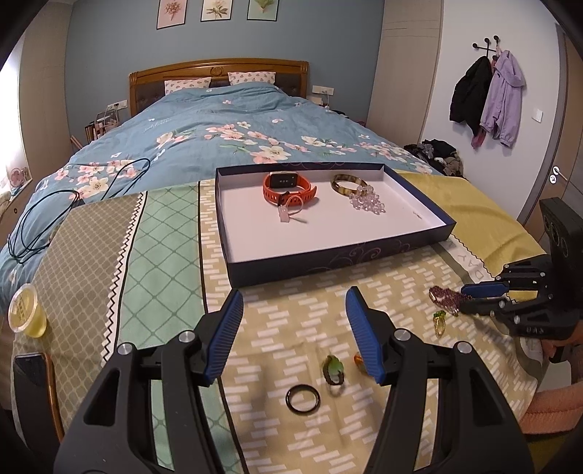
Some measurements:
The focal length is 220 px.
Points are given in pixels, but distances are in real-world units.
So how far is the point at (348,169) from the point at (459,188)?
32.8 centimeters
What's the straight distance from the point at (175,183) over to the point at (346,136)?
85.3 centimeters
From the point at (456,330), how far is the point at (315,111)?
155.4 centimeters
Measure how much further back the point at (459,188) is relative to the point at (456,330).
27.8 centimeters
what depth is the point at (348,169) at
36.7 centimeters
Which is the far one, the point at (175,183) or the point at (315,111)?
The point at (315,111)
